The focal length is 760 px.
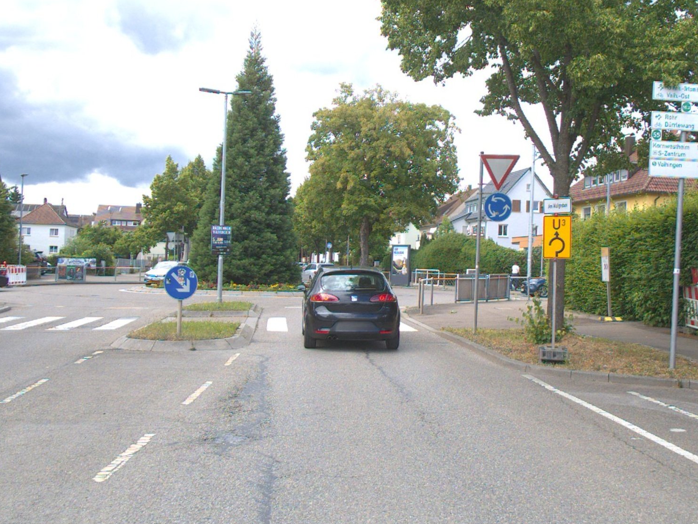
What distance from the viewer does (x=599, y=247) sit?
68.3ft

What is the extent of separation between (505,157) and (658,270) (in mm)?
4483

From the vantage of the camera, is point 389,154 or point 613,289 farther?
point 389,154

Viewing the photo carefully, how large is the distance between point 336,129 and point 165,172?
14.9m

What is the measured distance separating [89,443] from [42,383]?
338cm

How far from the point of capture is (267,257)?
3639 cm

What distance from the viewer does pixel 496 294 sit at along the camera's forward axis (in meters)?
30.0

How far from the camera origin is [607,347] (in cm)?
1280

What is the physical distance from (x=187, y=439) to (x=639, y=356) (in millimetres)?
8014

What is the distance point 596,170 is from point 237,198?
2337 cm

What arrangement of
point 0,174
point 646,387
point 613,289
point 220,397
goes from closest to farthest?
point 220,397
point 646,387
point 613,289
point 0,174

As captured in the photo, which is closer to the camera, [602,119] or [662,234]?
[602,119]

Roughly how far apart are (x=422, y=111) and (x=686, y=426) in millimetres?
53159

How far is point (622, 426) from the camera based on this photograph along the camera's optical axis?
732 centimetres

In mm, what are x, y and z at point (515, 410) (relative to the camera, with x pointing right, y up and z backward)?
(1771, -1501, -8094)

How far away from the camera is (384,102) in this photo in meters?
59.3

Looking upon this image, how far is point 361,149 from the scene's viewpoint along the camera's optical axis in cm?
6739

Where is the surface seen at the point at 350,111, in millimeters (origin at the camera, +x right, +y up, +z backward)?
(106, 11034, -58892)

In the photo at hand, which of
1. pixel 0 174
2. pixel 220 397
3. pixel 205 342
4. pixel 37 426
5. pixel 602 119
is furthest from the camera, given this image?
pixel 0 174

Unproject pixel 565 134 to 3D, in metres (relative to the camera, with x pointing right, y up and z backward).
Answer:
(3.85, 2.16, -13.53)

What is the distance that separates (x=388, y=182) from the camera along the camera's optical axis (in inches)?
2327

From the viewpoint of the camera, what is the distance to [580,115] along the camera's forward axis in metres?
13.9

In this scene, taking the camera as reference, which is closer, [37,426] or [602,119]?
[37,426]
